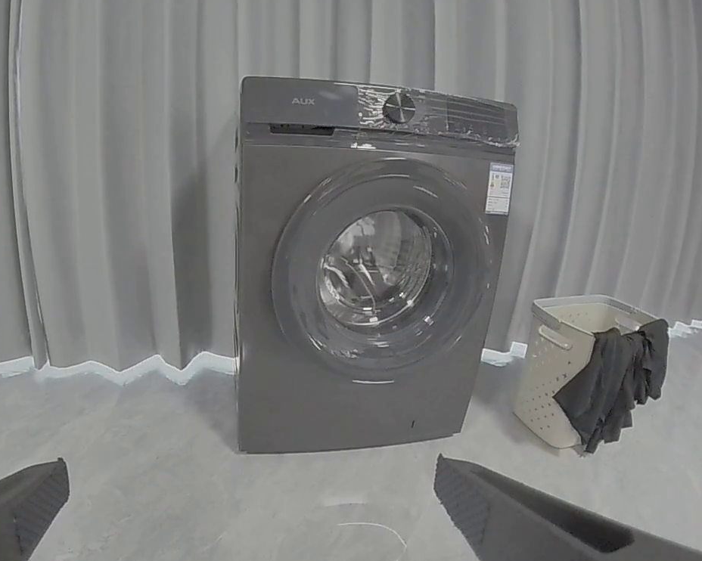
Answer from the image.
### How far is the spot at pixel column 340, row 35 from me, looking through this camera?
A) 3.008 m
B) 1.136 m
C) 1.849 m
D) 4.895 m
B

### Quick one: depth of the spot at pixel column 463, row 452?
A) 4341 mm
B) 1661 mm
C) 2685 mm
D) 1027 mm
D

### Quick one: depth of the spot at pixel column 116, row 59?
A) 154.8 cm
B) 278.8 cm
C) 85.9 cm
C

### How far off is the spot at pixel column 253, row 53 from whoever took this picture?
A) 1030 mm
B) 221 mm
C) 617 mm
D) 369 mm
A

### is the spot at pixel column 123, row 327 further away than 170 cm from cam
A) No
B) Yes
A

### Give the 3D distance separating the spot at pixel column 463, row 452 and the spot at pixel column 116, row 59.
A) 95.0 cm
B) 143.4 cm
B

